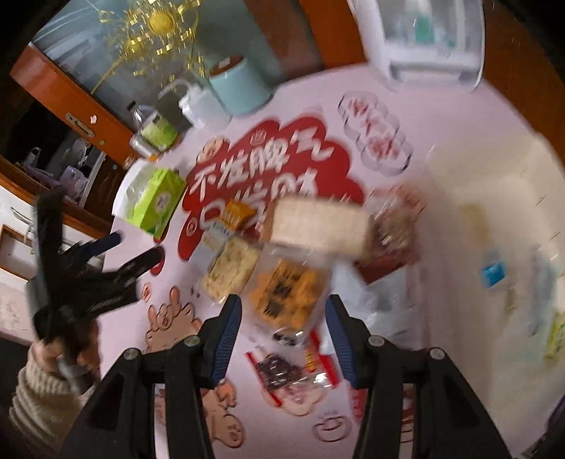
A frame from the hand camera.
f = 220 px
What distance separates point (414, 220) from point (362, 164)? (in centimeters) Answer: Roughly 11.3 cm.
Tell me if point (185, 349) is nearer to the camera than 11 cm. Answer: Yep.
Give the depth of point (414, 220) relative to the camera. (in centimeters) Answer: About 23.1 cm.
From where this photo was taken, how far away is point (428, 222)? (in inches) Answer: Looks like 8.8 in.
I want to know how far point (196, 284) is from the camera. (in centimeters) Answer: Depth: 32.1 cm.
